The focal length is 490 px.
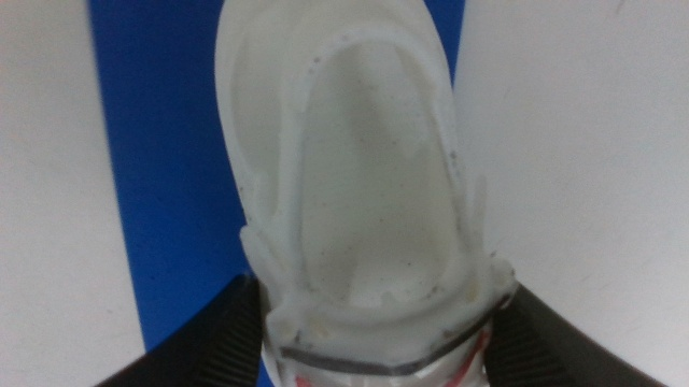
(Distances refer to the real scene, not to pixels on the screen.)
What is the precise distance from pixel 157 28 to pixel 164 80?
0.01m

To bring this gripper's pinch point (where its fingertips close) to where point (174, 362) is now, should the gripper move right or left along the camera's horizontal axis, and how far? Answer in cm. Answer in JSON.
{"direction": "left", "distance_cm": 3.5}

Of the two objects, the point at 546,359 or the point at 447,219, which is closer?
the point at 546,359

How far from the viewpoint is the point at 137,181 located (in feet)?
0.50

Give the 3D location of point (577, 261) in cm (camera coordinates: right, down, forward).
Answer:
(7.4, 2.0, 15.0)

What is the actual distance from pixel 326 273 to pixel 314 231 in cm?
1.2

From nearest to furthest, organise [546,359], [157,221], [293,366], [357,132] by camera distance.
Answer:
[546,359] → [293,366] → [357,132] → [157,221]

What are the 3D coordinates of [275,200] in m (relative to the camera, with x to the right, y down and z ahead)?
(-0.017, 0.001, 0.136)

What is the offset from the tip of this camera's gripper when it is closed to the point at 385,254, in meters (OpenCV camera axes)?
(0.006, -0.016, 0.011)

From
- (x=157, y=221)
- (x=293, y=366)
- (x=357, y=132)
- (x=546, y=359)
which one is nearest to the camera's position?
(x=546, y=359)

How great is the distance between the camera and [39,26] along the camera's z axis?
0.458 ft

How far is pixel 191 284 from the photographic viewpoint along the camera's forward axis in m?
0.16

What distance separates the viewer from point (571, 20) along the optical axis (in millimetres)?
126

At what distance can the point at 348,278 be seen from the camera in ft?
0.42

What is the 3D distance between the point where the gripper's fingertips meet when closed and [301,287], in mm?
19

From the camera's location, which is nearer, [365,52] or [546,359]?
[546,359]

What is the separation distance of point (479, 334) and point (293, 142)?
67 millimetres

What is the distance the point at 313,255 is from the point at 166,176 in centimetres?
5.5

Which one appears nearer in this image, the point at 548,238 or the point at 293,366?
the point at 293,366

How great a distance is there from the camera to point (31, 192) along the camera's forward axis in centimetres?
15.7

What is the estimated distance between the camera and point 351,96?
128mm

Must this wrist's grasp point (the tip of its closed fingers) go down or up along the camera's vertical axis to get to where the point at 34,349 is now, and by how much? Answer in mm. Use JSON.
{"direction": "down", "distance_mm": 25}

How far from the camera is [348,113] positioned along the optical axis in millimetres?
129

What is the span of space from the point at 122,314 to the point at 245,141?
8.2cm

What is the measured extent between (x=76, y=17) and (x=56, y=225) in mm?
67

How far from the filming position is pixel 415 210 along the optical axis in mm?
132

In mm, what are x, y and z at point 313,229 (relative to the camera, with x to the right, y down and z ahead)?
(-6, 9, 133)
